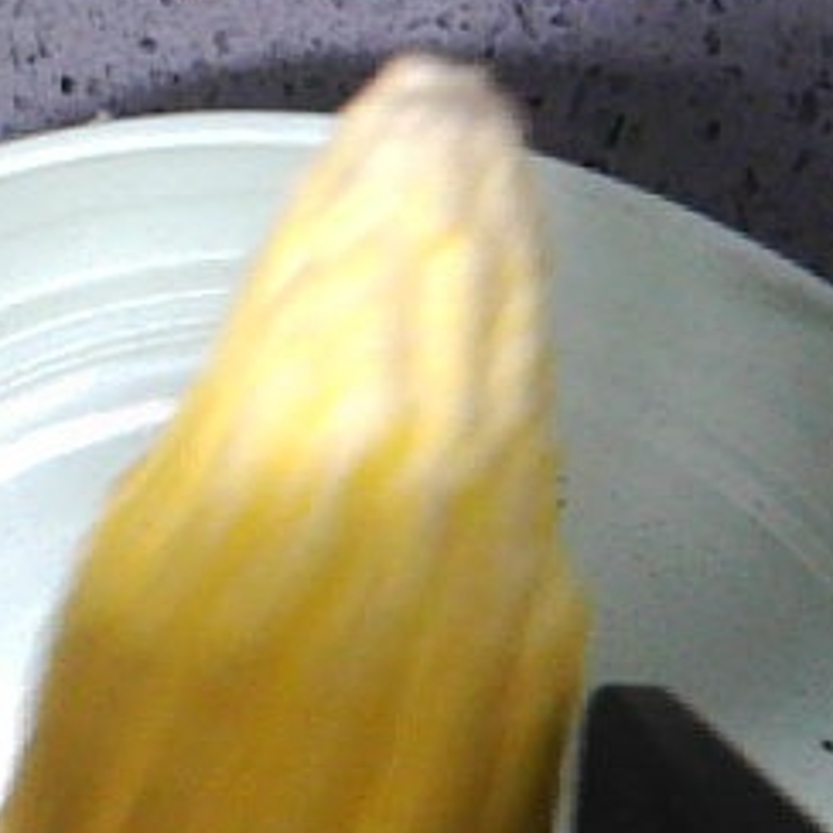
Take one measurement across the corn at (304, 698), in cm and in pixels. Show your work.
Actual size ≈ 3.8 cm
Opposite edges: (60, 632), (557, 768)
Size in the image = √((557 - 60)² + (768 - 632)²) = 515 px
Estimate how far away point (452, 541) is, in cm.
11.3
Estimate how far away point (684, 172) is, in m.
0.18
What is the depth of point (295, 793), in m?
0.11
